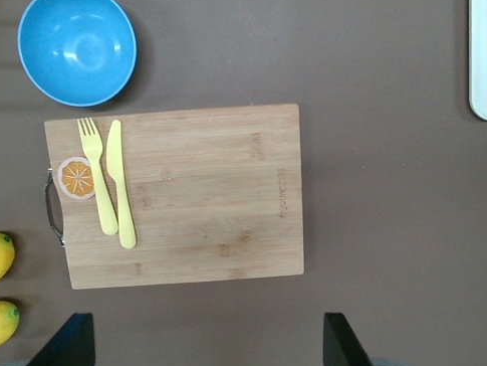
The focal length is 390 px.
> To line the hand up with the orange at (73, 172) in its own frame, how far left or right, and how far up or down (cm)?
left: 20.0 cm, up: 3.4 cm
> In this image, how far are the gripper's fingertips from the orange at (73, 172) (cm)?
about 40.2 cm
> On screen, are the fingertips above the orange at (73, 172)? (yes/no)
no
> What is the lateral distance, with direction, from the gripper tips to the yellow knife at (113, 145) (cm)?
left: 14.5 cm
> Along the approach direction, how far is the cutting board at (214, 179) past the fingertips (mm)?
about 354 mm
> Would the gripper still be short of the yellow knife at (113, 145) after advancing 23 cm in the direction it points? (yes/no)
yes
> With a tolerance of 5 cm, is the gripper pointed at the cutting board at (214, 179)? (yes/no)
yes
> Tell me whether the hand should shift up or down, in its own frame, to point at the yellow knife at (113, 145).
up
